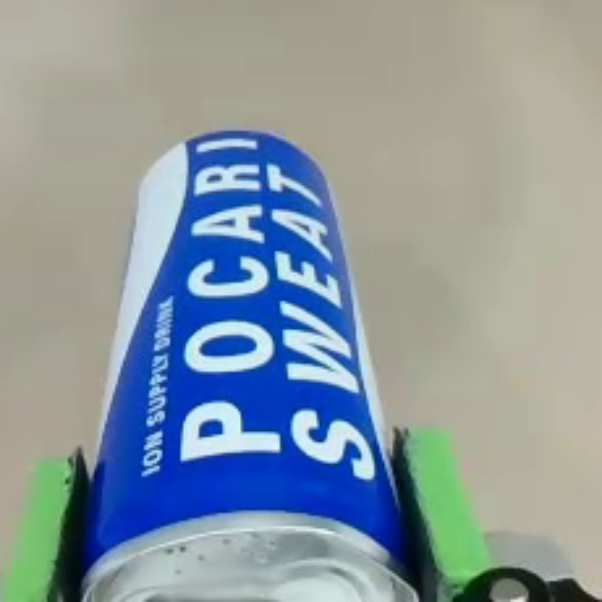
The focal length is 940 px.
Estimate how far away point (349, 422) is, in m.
0.136
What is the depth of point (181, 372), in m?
0.142
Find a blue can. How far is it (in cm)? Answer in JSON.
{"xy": [244, 543], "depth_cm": 11.4}
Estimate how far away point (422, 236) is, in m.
0.335
